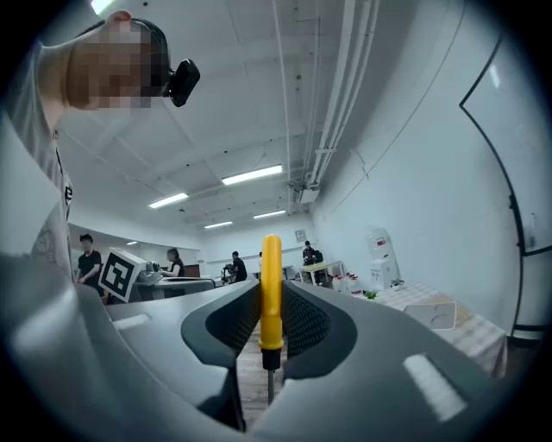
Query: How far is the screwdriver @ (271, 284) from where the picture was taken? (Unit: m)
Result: 0.102
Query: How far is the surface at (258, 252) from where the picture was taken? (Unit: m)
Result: 5.347
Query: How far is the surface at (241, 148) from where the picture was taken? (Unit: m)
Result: 2.523
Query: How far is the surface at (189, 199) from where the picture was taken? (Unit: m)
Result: 3.607
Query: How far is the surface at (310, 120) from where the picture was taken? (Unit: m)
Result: 1.807
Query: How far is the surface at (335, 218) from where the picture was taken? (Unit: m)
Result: 3.254
